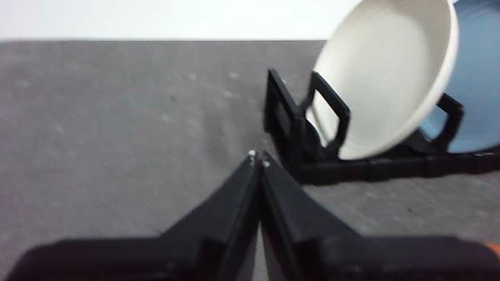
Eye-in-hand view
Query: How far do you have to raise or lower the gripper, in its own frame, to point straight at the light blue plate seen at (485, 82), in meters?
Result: down by 0.073 meters
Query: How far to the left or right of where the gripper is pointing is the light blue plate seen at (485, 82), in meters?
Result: right by 0.249 meters
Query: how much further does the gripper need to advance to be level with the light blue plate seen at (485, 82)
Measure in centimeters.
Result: 29.5 centimeters
